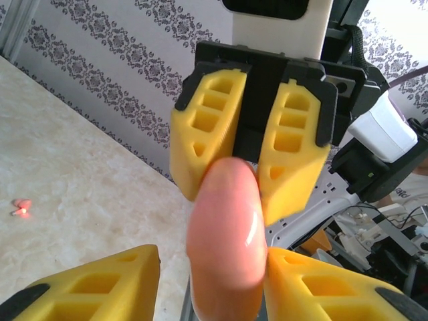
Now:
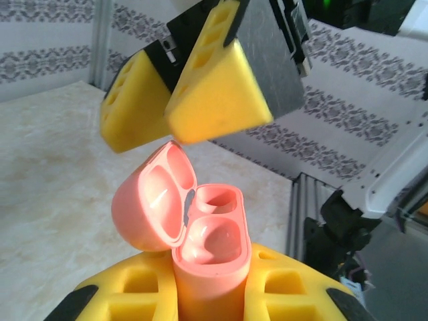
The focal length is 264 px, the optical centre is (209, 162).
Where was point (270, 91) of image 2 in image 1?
moved
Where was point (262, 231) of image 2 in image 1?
[170, 257]
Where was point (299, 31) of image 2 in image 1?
moved
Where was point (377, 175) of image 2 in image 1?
[284, 224]
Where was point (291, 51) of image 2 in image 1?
moved
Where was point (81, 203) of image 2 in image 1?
out of view
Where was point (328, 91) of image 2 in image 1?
hidden
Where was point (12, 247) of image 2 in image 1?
out of view
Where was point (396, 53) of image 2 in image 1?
hidden
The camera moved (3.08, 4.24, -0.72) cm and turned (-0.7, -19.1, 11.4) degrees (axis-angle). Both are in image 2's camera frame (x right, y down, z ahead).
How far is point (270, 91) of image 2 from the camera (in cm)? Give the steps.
Same point in image 1: it moved, so can't triangulate
Estimated depth ≈ 10.5 cm
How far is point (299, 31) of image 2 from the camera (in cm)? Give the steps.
Same point in image 1: it moved, so can't triangulate
Estimated depth ≈ 13.4 cm
